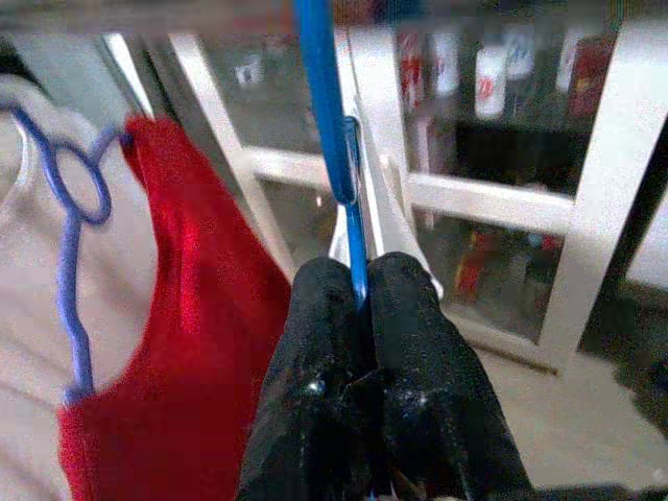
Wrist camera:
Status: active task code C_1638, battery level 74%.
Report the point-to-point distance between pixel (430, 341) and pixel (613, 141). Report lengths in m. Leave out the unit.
0.528

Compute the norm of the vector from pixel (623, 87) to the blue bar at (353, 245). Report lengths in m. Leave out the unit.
0.469

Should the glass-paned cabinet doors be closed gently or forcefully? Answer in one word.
Gently

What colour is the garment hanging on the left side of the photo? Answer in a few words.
Bright red

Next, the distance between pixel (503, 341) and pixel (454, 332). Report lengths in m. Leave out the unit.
1.004

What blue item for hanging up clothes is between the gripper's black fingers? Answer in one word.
Hanger

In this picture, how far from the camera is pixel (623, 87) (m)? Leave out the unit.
0.427

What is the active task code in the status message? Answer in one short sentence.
The active task code is C_1638.

